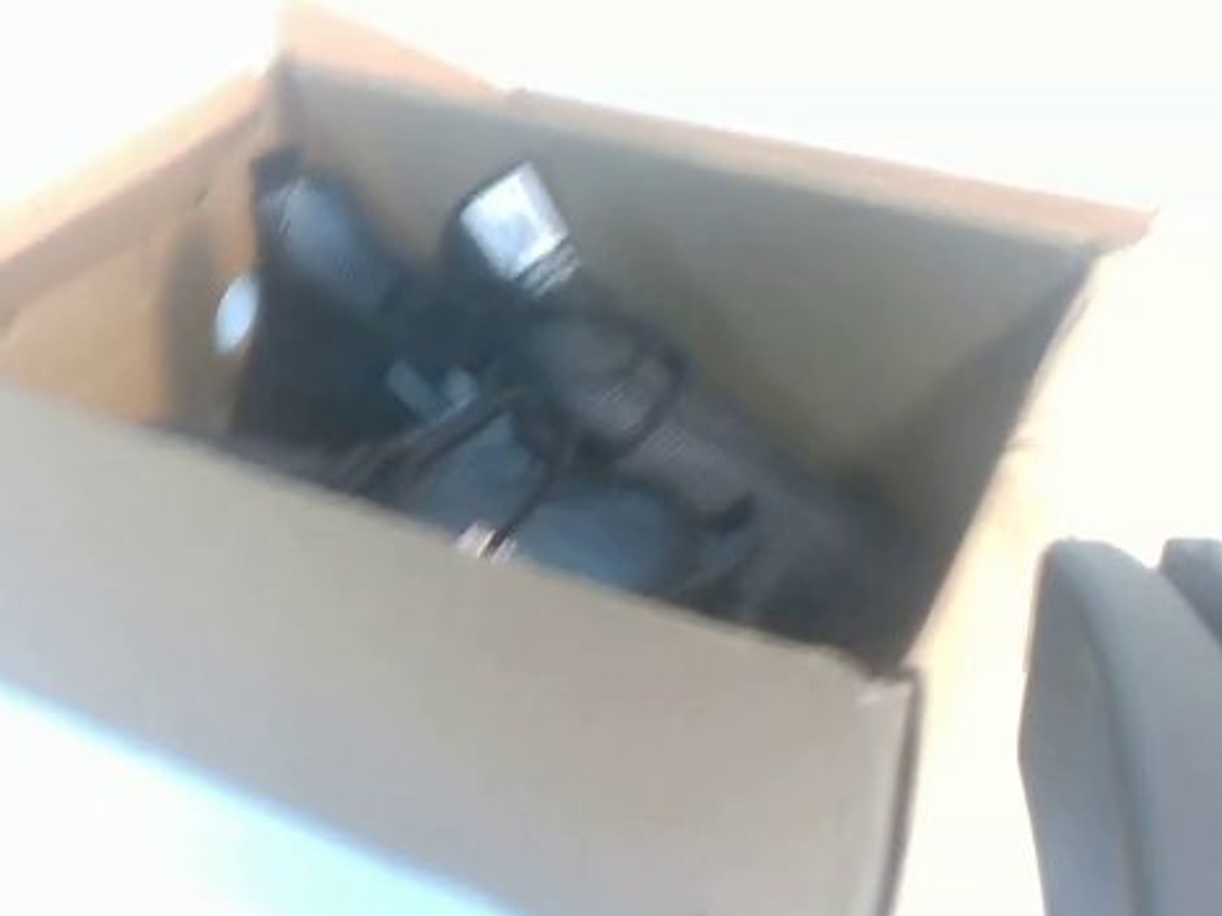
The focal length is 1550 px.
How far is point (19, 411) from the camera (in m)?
0.430
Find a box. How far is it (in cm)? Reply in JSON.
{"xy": [668, 782], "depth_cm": 39.0}
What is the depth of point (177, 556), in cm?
43.3
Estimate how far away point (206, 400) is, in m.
0.582
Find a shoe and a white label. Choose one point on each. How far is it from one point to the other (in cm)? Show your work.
Shoe: pixel (815, 585), depth ≈ 47.7 cm
White label: pixel (512, 221), depth ≈ 51.2 cm
Offset in the image plane ≈ 14.7 cm
Depth offset = 51.2 − 47.7 = 3.5 cm
Distance = √(offset in the image plane² + depth offset²) = √(14.7² + 3.5²) = 15.1 cm
